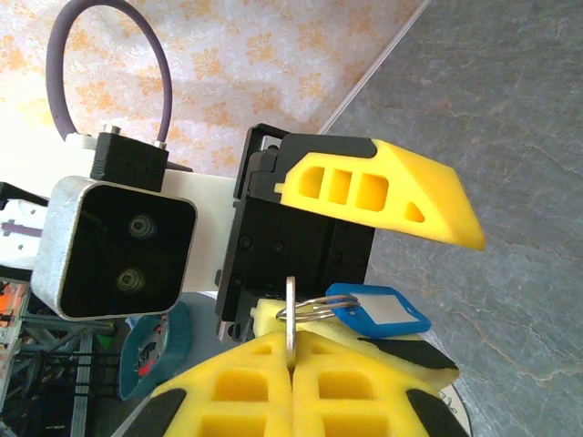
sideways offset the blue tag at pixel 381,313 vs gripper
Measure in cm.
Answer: right by 2.9 cm
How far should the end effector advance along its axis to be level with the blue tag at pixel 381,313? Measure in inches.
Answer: around 1.0 in
